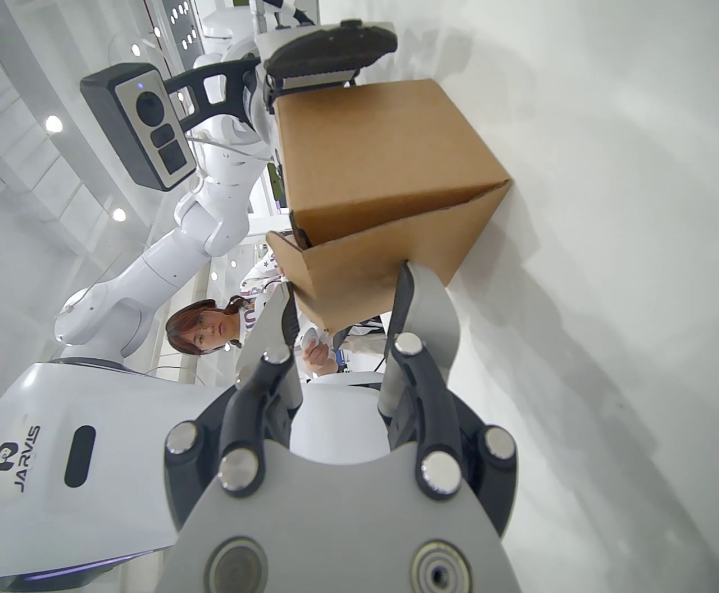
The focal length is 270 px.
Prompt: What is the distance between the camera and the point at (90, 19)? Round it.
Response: 335 cm

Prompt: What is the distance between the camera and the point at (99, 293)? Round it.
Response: 43 cm

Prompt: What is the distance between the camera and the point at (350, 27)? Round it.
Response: 10 cm

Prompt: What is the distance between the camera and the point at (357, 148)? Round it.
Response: 11 cm

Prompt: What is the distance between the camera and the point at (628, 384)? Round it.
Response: 6 cm

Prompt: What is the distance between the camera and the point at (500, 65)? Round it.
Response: 9 cm

